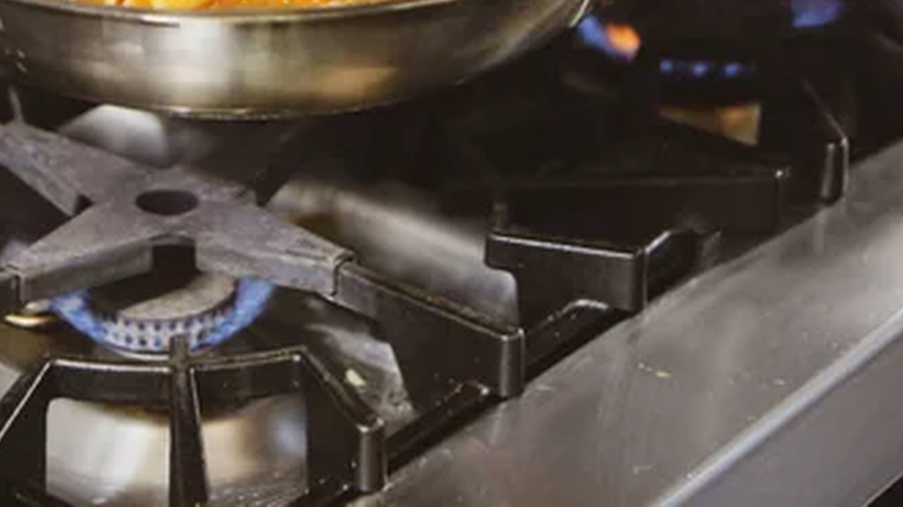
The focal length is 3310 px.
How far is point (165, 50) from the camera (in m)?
1.100
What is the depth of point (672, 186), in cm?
120.5
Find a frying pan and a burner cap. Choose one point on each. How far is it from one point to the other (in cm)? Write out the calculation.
Frying pan: at (426, 25), depth ≈ 111.1 cm
Burner cap: at (165, 312), depth ≈ 115.8 cm
Gap across the image ≈ 13.5 cm
Depth gap = 115.8 - 111.1 = 4.7 cm
Distance = √(gap across the image² + depth gap²) = √(13.5² + 4.7²) = 14.3 cm
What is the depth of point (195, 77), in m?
1.109
